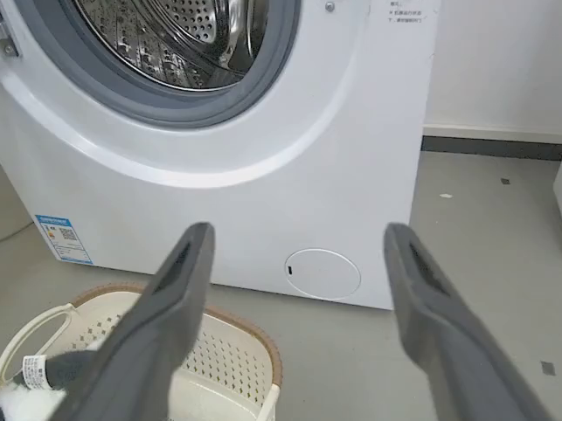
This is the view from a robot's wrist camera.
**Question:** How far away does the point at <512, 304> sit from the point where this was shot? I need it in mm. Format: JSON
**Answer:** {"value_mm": 671}

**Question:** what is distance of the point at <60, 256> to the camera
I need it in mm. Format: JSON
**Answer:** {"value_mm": 780}

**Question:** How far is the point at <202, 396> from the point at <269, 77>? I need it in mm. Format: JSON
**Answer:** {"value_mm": 432}

